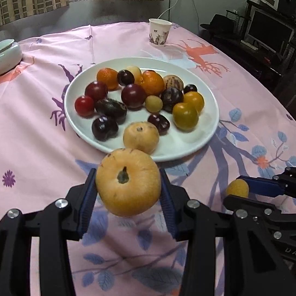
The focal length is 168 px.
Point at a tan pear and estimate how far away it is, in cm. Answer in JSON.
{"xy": [128, 184], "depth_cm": 9.5}
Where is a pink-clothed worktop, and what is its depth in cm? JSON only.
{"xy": [17, 147], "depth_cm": 22.5}
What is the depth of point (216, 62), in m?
0.400
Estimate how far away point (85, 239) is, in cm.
15.0
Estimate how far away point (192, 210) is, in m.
0.071
